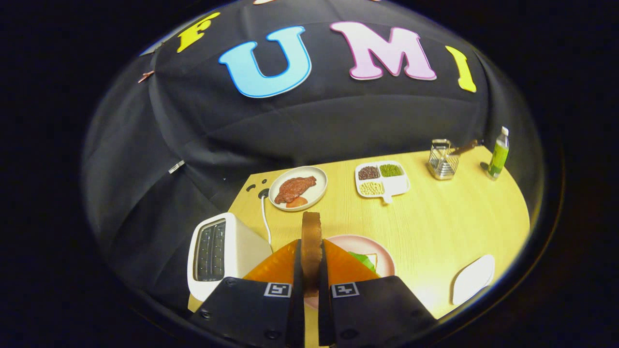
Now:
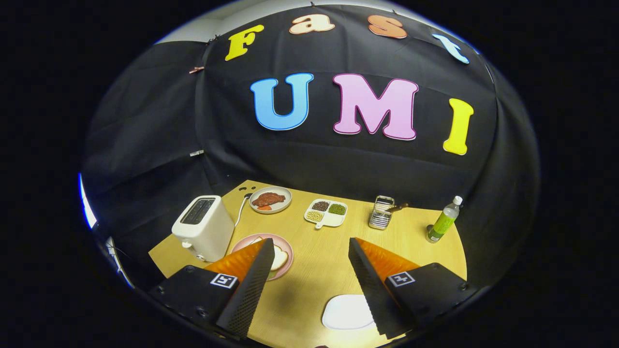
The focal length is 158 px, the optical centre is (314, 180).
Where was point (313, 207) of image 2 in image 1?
[360, 177]
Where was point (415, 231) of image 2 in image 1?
[476, 172]
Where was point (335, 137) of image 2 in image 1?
[355, 85]
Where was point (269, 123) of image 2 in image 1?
[259, 90]
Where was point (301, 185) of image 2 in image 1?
[325, 156]
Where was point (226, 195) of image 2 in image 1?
[234, 205]
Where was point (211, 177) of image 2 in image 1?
[205, 189]
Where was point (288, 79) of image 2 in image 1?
[270, 36]
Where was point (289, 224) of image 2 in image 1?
[344, 211]
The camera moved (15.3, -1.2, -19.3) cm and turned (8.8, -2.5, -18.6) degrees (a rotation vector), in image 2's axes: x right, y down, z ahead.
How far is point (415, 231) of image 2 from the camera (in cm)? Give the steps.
Same point in image 1: (476, 172)
Lens distortion: too large to triangulate
Depth ≈ 47.6 cm
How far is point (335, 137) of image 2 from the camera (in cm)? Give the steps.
Same point in image 1: (355, 85)
Lens distortion: too large to triangulate
Depth ≈ 64.4 cm
